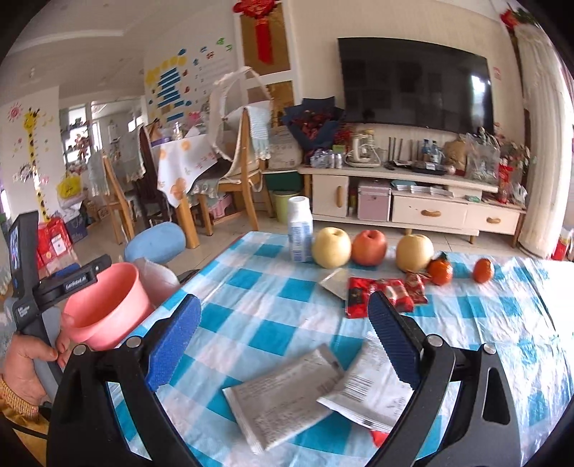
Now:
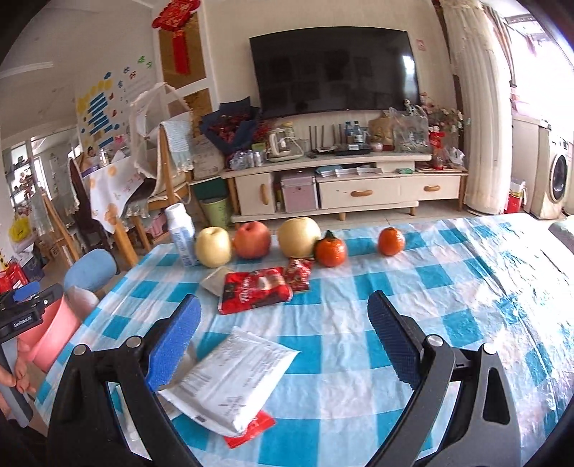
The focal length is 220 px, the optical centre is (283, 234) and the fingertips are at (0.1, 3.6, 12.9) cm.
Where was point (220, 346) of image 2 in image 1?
[365, 350]
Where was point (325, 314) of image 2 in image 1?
[440, 327]
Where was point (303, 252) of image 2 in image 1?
[419, 268]
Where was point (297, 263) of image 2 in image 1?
[418, 277]
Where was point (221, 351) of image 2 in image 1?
[370, 356]
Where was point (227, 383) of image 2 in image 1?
[389, 387]
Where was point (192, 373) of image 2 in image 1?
[351, 378]
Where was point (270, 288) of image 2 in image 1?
[397, 298]
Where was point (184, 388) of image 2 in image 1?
[349, 394]
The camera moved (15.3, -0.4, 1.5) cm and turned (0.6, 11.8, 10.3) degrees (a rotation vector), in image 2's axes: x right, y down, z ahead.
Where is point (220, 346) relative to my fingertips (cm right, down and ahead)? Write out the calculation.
Match in image 1: (365, 350)
Lens distortion: too large to triangulate
Estimated depth ≈ 23.6 cm
Right of the camera ≈ -7.7 cm
Down from the camera ≈ 13.6 cm
Offset = (right, down, depth) − fingertips = (-7.7, 13.6, 23.6) − (0.1, 3.6, 12.9) = (-7.8, 10.0, 10.7) cm
Would the fingertips close on that exact spot? no
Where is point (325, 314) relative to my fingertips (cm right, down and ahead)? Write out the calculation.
Match in image 1: (440, 327)
Lens distortion: too large to triangulate
Estimated depth ≈ 28.8 cm
Right of the camera ≈ 5.8 cm
Down from the camera ≈ 11.1 cm
Offset = (right, down, depth) − fingertips = (5.8, 11.1, 28.8) − (0.1, 3.6, 12.9) = (5.7, 7.5, 15.9) cm
Would the fingertips close on that exact spot? no
